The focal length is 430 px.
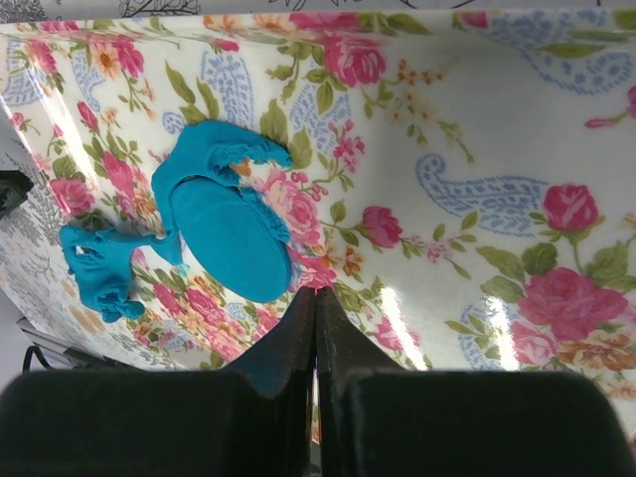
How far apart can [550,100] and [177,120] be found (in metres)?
0.129

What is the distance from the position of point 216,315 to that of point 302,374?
182 millimetres

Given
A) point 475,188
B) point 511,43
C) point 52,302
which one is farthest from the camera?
point 52,302

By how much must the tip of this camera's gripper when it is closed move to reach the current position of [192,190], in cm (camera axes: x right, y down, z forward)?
(-5.2, -4.0, 2.9)

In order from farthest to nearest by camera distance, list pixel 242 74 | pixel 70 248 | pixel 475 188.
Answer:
pixel 70 248 → pixel 242 74 → pixel 475 188

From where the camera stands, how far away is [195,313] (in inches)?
10.38

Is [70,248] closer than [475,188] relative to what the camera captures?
No

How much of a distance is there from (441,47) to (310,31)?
3.2cm

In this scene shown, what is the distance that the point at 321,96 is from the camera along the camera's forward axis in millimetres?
124

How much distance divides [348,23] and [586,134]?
5.8cm

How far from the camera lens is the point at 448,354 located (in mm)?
156

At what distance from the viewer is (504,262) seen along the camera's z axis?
0.397 feet

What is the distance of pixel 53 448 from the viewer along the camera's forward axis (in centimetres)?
3.0

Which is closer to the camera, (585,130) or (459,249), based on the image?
(585,130)

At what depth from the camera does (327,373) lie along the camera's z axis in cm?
7.7

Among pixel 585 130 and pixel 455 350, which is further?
pixel 455 350

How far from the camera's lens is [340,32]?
0.346 ft

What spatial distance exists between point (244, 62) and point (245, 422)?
0.121 meters

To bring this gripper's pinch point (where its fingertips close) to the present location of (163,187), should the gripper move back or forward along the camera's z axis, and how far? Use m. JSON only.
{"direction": "forward", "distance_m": 0.040}

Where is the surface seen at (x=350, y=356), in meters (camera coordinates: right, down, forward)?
(0.006, 0.023, 0.085)

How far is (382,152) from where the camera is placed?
4.85 inches

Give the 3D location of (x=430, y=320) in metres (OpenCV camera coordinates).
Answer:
(0.040, 0.029, 0.151)

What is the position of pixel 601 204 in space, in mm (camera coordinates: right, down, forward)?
(66, -8, 98)

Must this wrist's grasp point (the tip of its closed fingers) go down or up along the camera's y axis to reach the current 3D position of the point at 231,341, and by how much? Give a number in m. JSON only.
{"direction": "down", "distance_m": 0.042}

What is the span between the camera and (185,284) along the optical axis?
24.7 centimetres

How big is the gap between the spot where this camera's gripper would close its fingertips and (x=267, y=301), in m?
0.053

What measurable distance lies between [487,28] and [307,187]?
0.246 feet
